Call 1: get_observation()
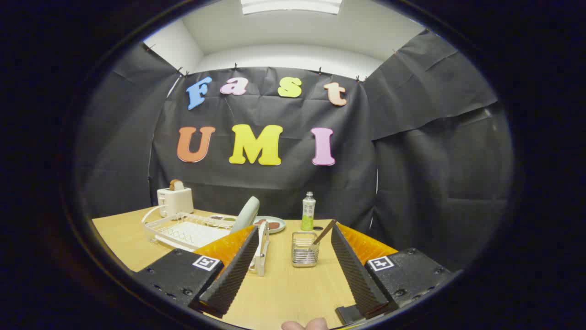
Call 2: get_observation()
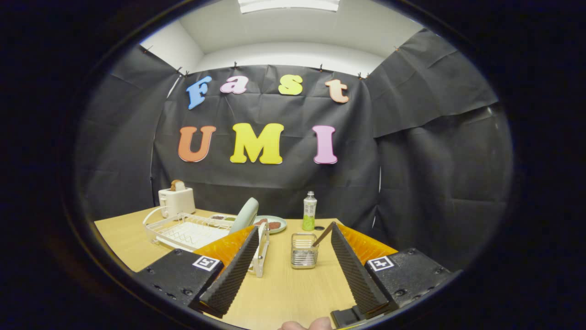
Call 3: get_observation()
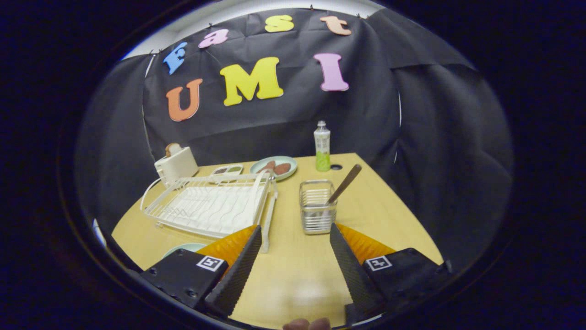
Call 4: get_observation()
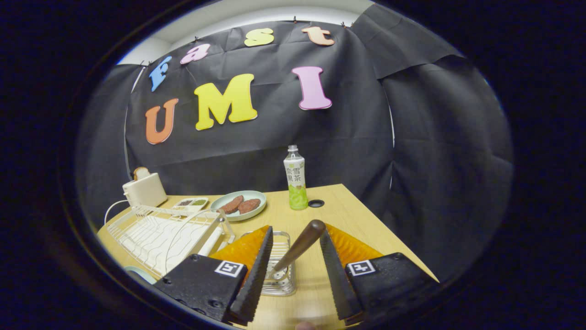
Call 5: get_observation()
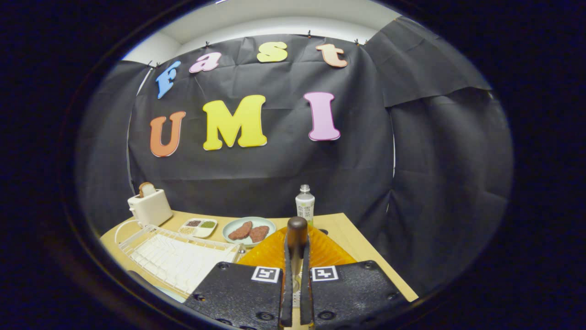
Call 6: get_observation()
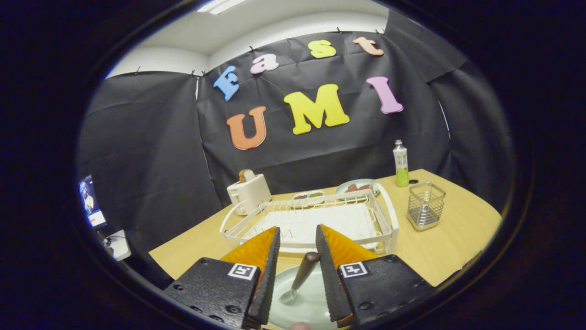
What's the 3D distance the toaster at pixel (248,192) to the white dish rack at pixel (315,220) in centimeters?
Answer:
approx. 31.9 cm
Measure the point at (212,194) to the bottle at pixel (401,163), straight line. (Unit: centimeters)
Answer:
approx. 124.0 cm
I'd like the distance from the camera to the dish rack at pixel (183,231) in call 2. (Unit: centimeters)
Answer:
approx. 40.7 cm
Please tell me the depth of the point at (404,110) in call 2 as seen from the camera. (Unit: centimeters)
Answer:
approx. 68.5 cm
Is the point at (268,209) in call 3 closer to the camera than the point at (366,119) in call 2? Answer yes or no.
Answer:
yes
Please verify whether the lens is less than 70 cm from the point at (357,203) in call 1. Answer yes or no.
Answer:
no
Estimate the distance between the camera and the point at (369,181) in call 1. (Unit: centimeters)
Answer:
approx. 100.0 cm
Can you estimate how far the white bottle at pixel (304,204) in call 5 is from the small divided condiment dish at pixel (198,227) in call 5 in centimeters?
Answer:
approx. 46.5 cm
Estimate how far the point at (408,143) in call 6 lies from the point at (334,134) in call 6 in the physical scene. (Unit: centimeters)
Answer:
approx. 49.1 cm
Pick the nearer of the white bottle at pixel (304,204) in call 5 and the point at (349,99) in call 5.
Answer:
the white bottle at pixel (304,204) in call 5
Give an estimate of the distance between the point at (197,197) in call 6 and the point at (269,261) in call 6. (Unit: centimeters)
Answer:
approx. 108.3 cm
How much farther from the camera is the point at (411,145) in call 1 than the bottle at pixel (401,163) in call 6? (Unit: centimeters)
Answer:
18.2 cm
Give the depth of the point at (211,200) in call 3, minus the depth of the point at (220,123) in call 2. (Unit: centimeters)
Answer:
-48.7 cm
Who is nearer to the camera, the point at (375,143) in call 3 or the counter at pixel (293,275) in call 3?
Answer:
the counter at pixel (293,275) in call 3
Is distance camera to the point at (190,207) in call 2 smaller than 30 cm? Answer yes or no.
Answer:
no
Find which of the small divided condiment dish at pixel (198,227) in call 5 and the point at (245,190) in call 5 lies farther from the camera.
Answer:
the point at (245,190) in call 5
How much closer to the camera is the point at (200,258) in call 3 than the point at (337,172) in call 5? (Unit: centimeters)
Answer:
70.4 cm
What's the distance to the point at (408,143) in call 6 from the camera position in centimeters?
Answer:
approx. 72.0 cm
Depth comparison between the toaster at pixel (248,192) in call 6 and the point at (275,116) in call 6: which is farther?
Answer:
the point at (275,116) in call 6
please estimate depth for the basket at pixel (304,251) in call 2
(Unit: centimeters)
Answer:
approx. 33.1 cm
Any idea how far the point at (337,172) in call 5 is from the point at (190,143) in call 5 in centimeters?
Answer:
approx. 84.3 cm
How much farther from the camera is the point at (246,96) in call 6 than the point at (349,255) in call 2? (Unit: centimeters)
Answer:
82.4 cm
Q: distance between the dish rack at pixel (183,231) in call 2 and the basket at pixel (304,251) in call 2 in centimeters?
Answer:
approx. 49.2 cm
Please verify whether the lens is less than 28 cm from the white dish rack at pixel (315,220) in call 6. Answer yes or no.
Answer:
no
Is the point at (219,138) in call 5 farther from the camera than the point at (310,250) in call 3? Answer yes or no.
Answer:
yes
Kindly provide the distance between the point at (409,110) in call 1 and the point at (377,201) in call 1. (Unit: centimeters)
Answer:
approx. 76.7 cm
